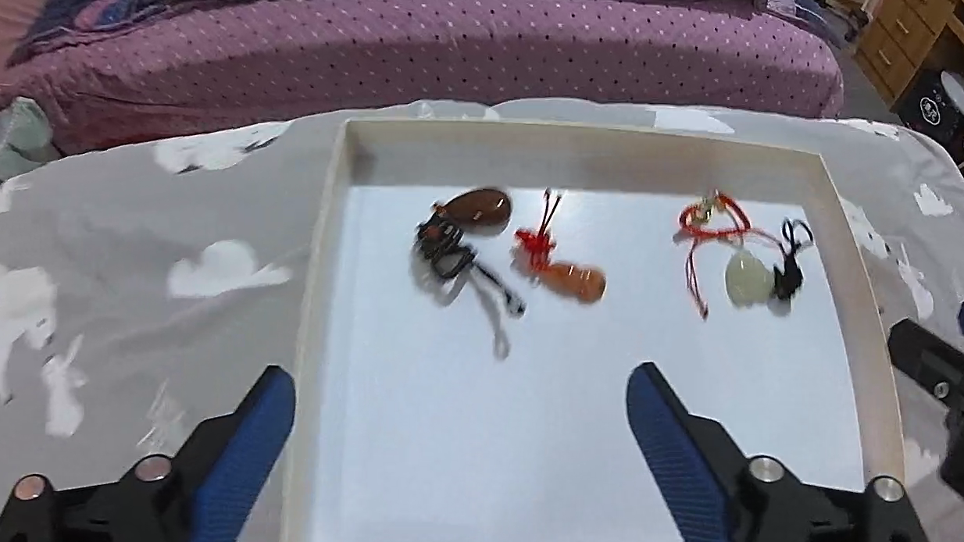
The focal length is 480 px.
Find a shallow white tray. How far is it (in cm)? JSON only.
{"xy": [464, 447], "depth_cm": 21.4}
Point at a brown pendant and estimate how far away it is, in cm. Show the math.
Location: (486, 207)
Opposite edges: (435, 207), (511, 207)
Size in the image = 511 - 435 = 76 px
Actual size ~ 4.3 cm
Depth = focal length * actual size / size in the image = 480 * 4.3 / 76 = 27.2 cm
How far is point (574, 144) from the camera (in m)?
0.279
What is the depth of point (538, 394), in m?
0.227
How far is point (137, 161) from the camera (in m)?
0.301
